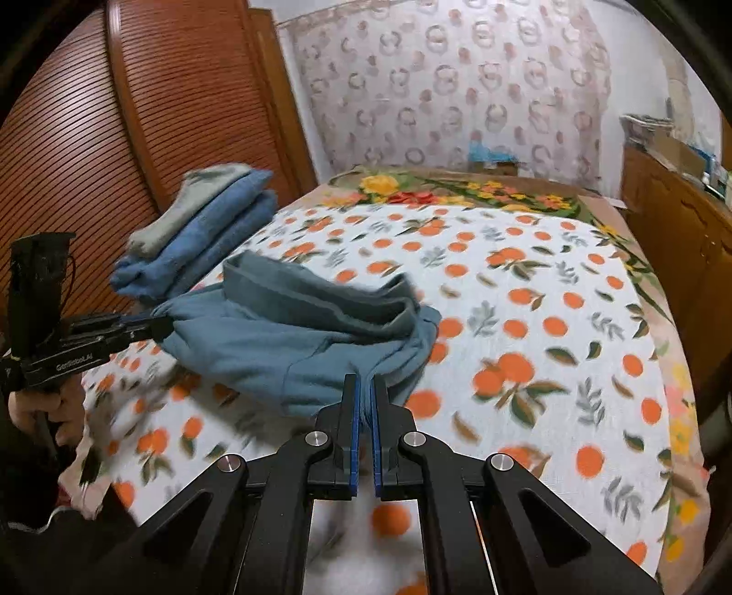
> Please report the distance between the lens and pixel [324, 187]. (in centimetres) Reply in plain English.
The distance between the lens and pixel [324, 187] is 131.7 centimetres.
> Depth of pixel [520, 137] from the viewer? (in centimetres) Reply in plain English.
From the lens, pixel [520, 137] is about 145.4 centimetres away.
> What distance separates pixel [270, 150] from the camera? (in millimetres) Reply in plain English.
From the viewpoint of this photo, pixel [270, 150] is 1169 millimetres away.
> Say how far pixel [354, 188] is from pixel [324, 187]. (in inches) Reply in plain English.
The 3D distance between pixel [354, 188] and pixel [324, 187] comes to 6.4 inches.
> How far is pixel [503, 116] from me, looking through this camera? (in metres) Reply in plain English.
The camera sees pixel [503, 116] at a depth of 1.412 metres.
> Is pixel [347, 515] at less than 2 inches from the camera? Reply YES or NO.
NO
